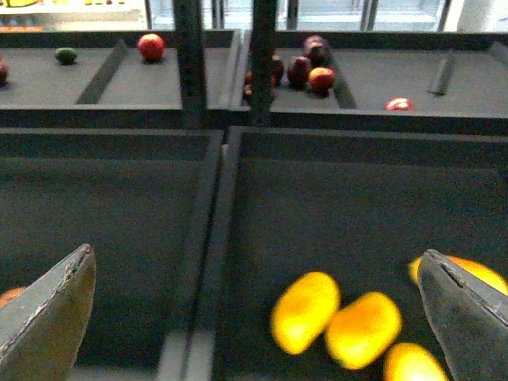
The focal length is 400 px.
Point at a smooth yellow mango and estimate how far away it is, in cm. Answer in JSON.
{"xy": [301, 313], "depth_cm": 47.6}
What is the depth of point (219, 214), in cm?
62.4
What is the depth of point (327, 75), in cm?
107.3
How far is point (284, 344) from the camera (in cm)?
47.2
